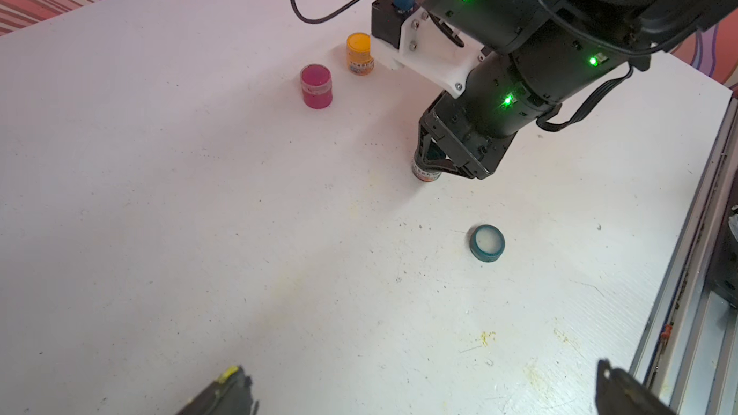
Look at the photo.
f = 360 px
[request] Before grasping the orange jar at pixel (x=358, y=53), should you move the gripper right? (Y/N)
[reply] N
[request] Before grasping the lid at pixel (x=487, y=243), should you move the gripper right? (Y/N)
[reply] Y
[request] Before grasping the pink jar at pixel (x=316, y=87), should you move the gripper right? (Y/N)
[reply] N
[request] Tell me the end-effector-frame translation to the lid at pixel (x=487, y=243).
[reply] 7 centimetres right, 12 centimetres down and 23 centimetres forward
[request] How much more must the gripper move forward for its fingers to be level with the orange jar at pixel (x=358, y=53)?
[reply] ~38 centimetres
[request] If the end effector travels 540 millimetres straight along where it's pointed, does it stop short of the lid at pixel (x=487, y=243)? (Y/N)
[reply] N
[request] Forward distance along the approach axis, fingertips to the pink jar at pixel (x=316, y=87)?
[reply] ~33 centimetres
